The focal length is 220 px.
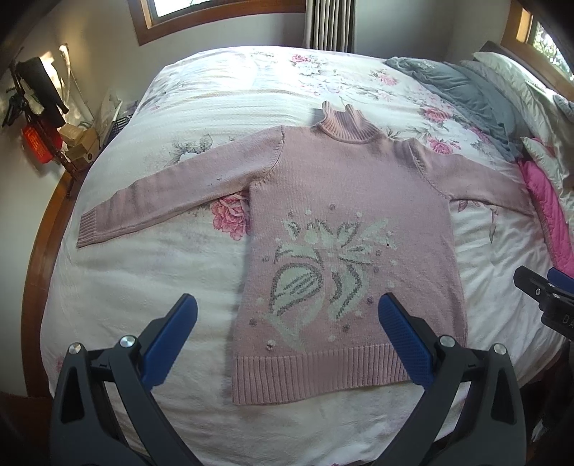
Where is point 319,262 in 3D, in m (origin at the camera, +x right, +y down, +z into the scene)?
(0.050, 0.044, 0.359)

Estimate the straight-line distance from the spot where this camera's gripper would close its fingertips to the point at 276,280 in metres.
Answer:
0.202

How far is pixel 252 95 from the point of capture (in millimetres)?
562

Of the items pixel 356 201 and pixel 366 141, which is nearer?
pixel 356 201

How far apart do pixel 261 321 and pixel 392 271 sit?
0.240 metres

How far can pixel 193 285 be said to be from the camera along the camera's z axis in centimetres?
32.2

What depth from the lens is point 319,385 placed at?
27.3cm

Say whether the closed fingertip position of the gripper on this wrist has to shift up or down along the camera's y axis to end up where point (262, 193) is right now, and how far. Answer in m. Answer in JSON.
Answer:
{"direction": "up", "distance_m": 0.114}

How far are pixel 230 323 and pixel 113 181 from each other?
433mm

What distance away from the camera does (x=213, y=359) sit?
27.3 cm

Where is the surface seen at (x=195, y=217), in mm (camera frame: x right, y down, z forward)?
(-170, -33, 378)

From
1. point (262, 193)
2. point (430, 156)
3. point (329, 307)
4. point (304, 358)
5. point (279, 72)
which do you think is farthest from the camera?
point (279, 72)

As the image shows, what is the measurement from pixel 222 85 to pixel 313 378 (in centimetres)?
83.5

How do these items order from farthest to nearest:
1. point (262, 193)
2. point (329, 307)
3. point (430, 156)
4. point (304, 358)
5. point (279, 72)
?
point (279, 72) > point (430, 156) > point (262, 193) > point (329, 307) > point (304, 358)

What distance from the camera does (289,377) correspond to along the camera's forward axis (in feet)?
0.891

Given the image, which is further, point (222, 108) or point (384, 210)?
point (222, 108)

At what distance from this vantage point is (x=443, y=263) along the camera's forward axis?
0.357 metres

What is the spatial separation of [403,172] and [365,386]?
0.455 m

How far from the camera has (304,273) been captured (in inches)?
13.62

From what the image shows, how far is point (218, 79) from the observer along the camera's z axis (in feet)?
2.031

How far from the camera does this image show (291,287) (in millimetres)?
331

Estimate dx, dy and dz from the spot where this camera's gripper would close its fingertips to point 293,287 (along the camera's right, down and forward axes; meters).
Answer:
(0.007, 0.045, 0.201)

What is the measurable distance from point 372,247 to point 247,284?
0.227m

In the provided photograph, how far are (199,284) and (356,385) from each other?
29.9 centimetres

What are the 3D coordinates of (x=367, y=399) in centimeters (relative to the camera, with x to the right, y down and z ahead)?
(12.9, 26.7, 26.6)

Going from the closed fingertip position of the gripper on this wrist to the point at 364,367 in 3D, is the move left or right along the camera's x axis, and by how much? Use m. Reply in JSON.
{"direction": "right", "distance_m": 0.121}

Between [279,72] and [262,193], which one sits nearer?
[262,193]
